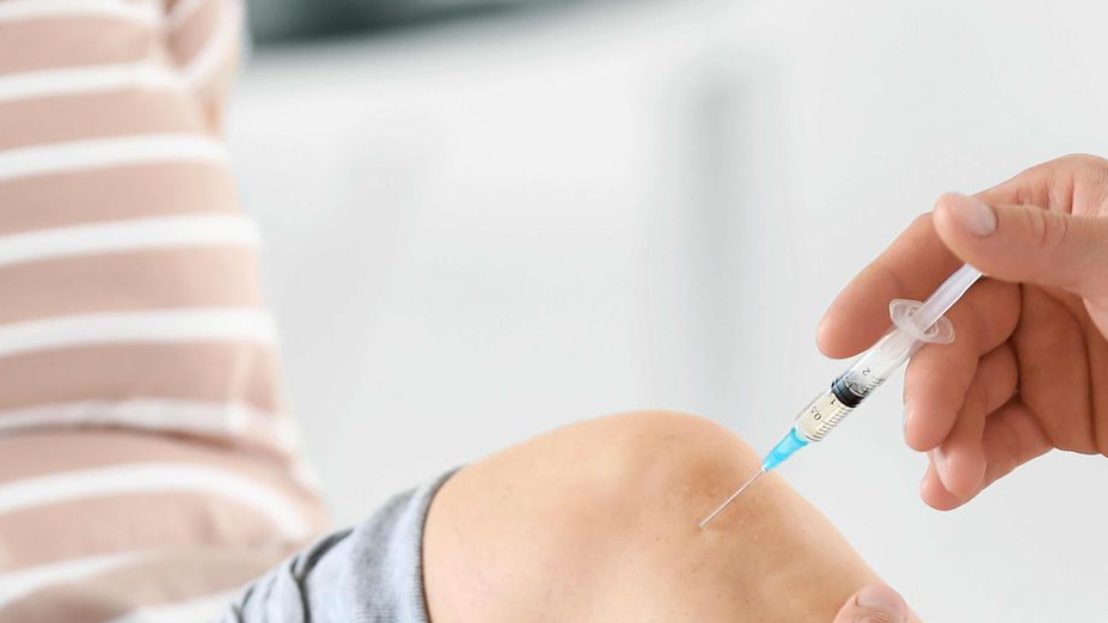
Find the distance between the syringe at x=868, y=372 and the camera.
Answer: roughly 1.136 m
